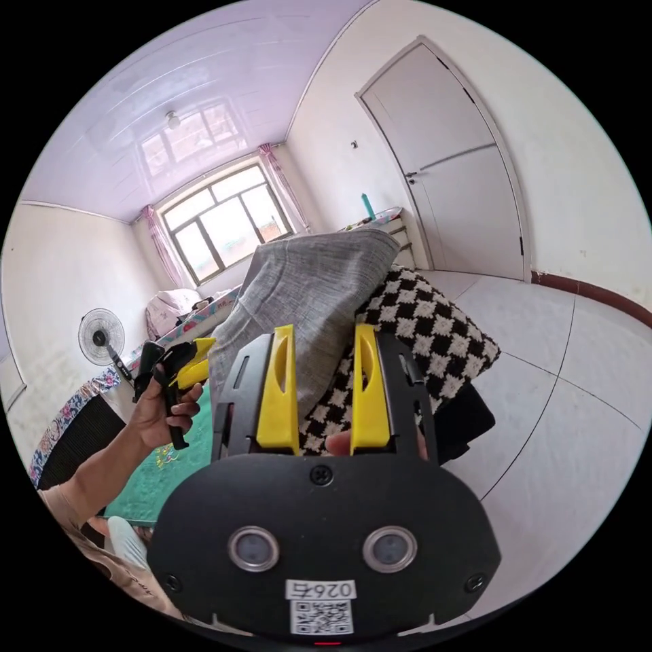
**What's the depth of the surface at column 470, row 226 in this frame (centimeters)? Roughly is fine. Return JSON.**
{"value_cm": 138}

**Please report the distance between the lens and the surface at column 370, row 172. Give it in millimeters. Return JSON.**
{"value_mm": 1992}

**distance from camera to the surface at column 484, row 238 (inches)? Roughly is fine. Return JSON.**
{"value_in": 52}

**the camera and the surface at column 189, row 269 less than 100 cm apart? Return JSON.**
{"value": false}

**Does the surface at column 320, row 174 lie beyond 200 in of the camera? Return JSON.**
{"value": false}

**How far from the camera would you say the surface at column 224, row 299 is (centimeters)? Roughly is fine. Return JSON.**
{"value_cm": 172}

